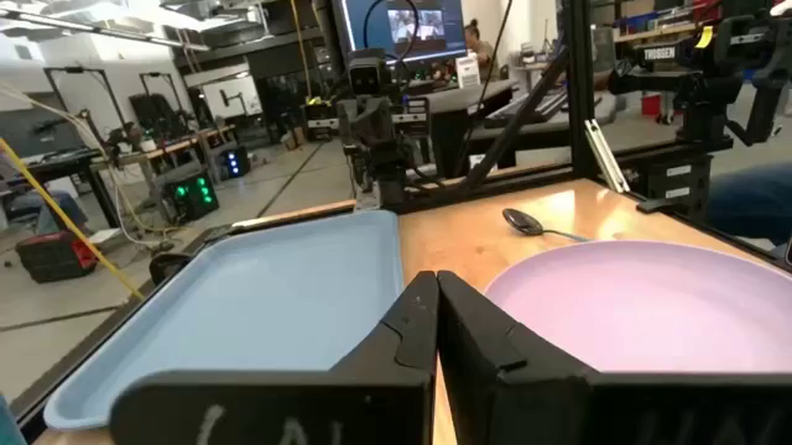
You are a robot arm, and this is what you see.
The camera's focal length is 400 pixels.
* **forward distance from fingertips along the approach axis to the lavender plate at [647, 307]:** 0.23 m
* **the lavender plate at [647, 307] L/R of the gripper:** Right
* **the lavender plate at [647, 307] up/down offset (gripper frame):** 0.14 m down
